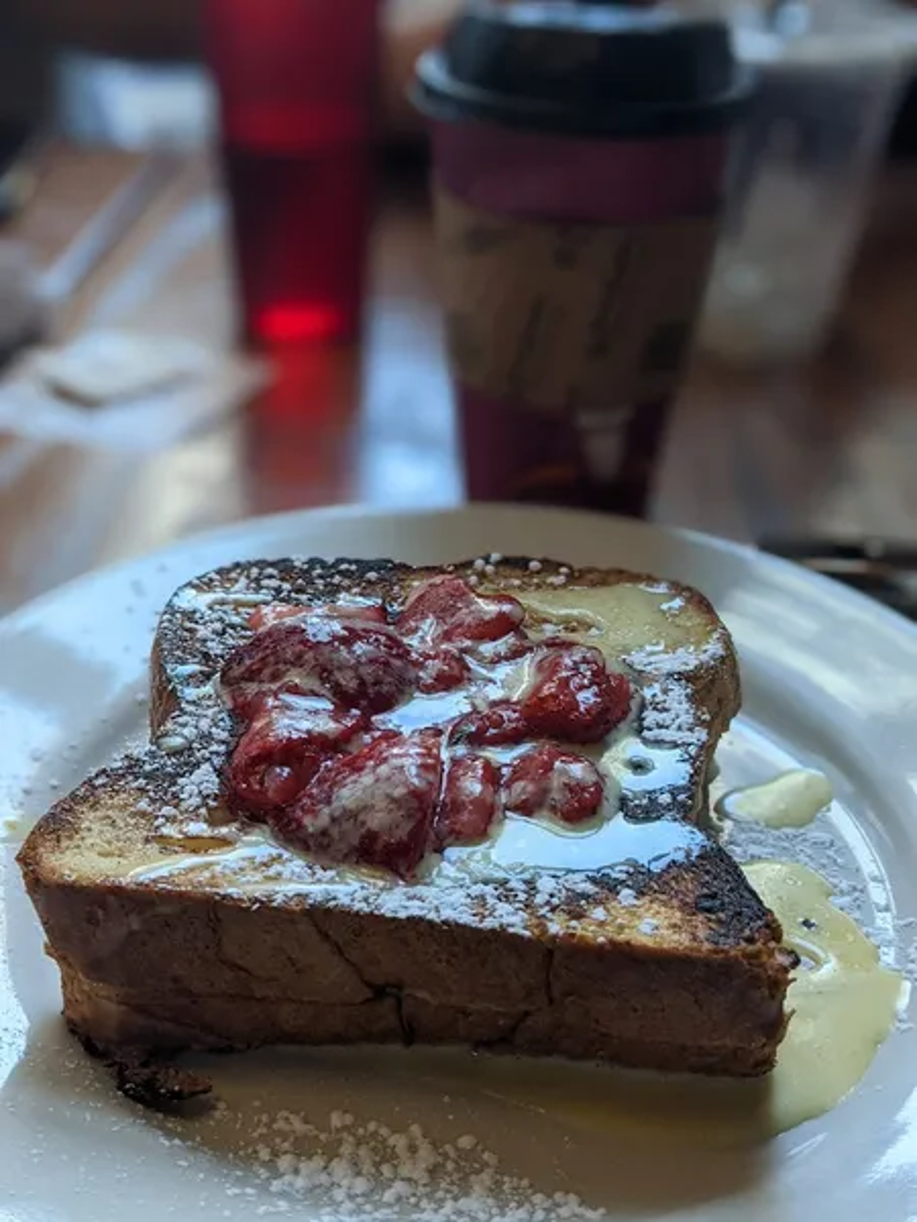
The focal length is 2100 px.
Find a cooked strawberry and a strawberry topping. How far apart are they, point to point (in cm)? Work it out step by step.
Cooked strawberry: at (320, 664), depth: about 37.4 cm
Strawberry topping: at (416, 768), depth: about 34.7 cm
Offset across the image: about 2.4 cm
Depth offset = 37.4 - 34.7 = 2.7 cm
Straight-line distance = sqrt(offset across the image^2 + depth offset^2) = sqrt(2.4^2 + 2.7^2) = 3.6 cm
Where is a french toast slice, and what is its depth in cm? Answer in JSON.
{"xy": [447, 929], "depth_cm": 33.3}
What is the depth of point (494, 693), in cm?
37.7
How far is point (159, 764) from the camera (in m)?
0.365
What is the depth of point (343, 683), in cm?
37.1
